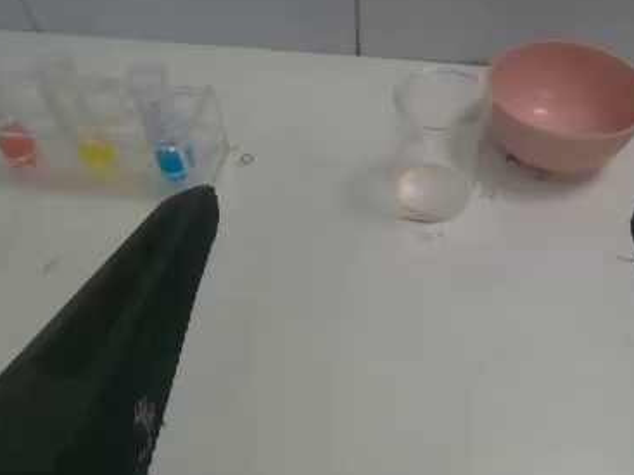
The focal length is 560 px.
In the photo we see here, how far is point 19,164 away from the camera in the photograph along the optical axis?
0.560 metres

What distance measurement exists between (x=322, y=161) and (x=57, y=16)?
402mm

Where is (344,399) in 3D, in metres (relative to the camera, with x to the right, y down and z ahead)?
(0.020, 0.112, 0.389)

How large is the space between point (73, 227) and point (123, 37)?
30.6 centimetres

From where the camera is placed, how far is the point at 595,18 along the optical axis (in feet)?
1.830

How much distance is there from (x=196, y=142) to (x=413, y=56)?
0.939ft

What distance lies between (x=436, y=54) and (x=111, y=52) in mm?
384

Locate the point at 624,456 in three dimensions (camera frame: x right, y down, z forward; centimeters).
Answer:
(20.0, 14.3, 34.4)

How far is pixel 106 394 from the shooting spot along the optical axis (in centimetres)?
7.9

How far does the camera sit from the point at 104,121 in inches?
20.16

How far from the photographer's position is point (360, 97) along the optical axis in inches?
23.62

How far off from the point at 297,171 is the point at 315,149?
34 millimetres

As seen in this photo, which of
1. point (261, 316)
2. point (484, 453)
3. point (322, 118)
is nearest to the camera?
point (484, 453)

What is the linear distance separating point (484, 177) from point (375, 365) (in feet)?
0.713

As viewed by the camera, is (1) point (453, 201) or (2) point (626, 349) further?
(1) point (453, 201)

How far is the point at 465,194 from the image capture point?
1.630 feet

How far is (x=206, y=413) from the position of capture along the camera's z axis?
39.2cm

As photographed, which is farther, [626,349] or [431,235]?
[431,235]

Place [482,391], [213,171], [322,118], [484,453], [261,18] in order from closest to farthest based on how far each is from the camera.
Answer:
[484,453], [482,391], [213,171], [322,118], [261,18]

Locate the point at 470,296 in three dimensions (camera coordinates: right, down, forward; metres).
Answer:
(0.122, 0.046, 0.431)

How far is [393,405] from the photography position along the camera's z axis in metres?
0.382

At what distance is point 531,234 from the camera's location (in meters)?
0.464

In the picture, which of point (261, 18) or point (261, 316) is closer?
point (261, 316)
